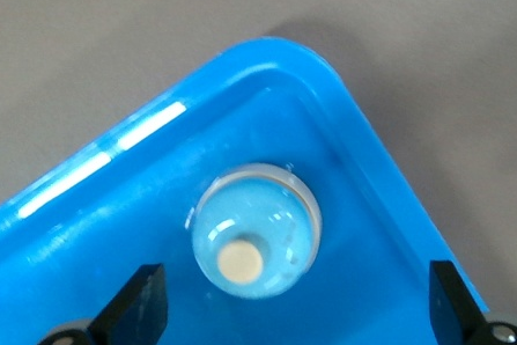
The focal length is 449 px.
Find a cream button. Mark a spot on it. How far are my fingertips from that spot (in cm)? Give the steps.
Where the fingertips would meet: at (297, 270), depth: about 16.4 cm
Cream button: at (239, 263), depth: about 19.6 cm
Ahead = object depth - fingertip depth = 19.6 - 16.4 = 3.2 cm
Right of the fingertips: about -2.7 cm
Down from the fingertips: about 0.9 cm
Straight-line distance = sqrt(ahead^2 + right^2 + down^2) = sqrt(3.2^2 + (-2.7)^2 + 0.9^2) = 4.3 cm
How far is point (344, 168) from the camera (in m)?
0.231
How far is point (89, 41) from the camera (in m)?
0.232
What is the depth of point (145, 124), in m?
0.199
